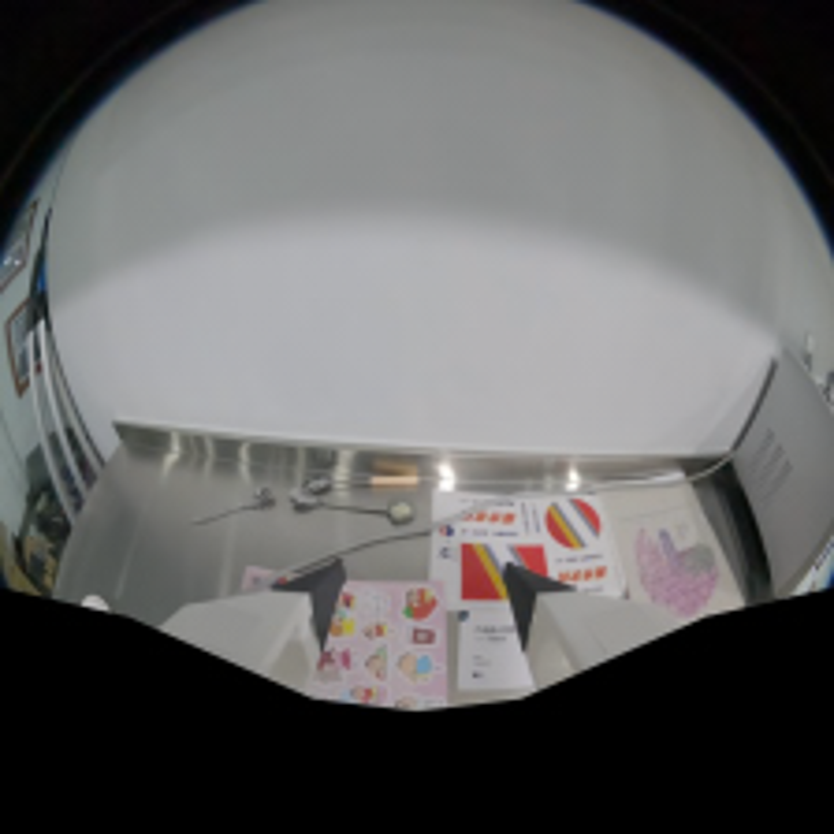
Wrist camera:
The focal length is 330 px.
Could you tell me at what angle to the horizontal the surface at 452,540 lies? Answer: 0 deg.
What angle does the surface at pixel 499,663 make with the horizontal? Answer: 0 deg.
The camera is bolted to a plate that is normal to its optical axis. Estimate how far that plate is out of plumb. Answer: 39 deg.
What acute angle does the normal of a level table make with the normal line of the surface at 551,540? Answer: 1 deg.
